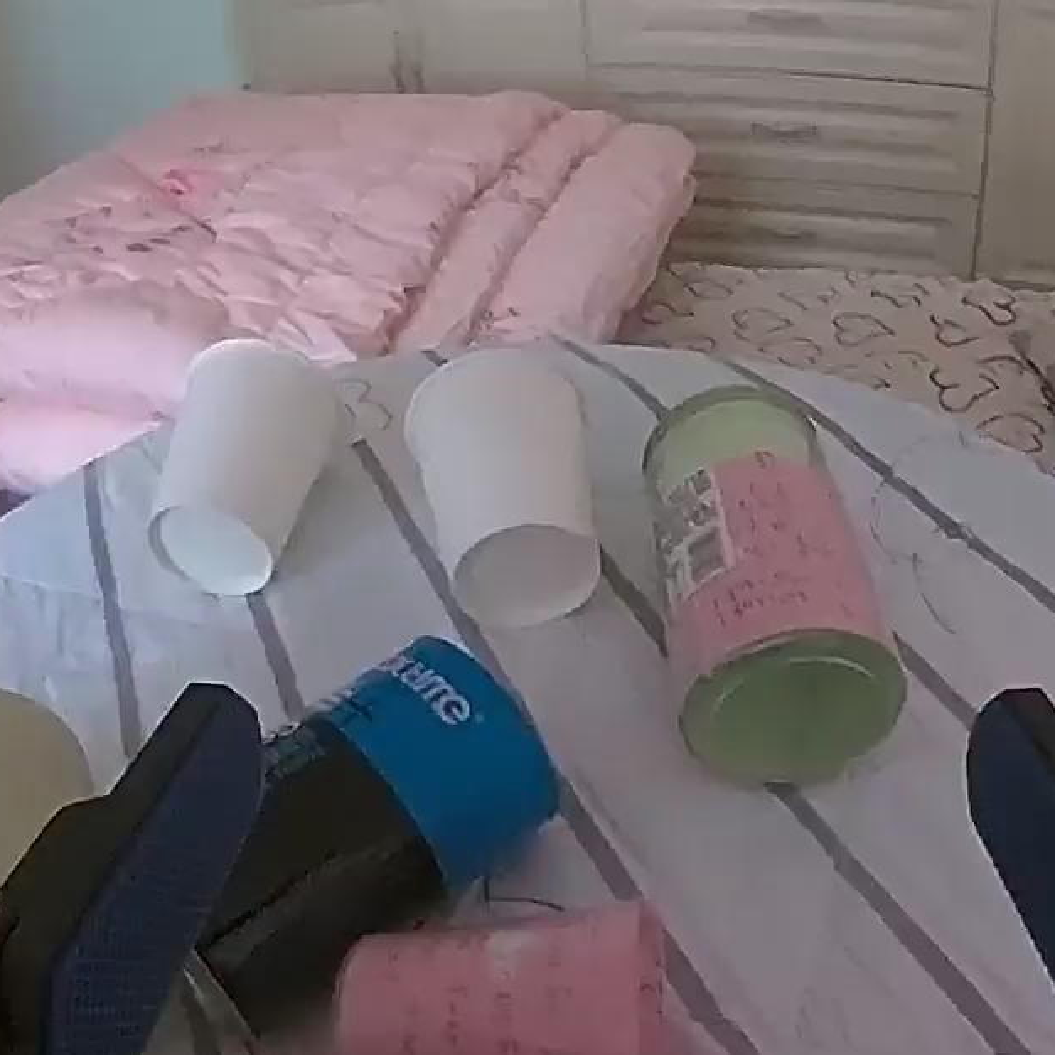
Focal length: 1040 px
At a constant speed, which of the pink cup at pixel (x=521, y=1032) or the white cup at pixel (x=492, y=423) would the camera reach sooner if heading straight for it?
the pink cup
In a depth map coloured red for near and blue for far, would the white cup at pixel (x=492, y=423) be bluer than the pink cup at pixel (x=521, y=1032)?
yes
